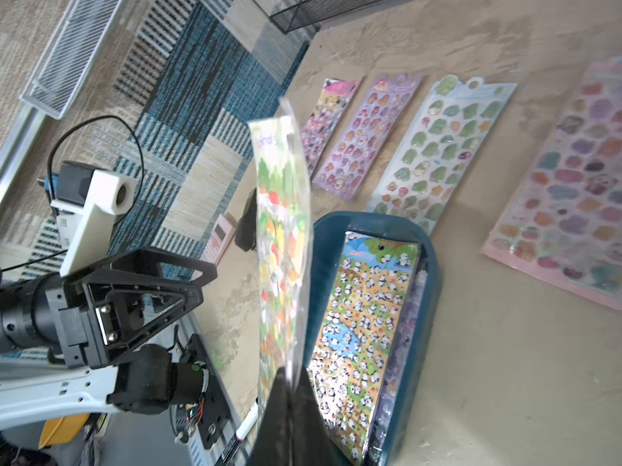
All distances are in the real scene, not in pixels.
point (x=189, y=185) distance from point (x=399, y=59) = 52.5 centimetres
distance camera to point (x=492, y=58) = 34.1 centimetres
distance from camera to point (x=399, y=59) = 44.1 centimetres
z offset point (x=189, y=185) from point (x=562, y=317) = 42.1 centimetres
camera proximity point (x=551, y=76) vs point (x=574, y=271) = point (x=574, y=271)
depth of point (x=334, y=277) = 37.1 centimetres
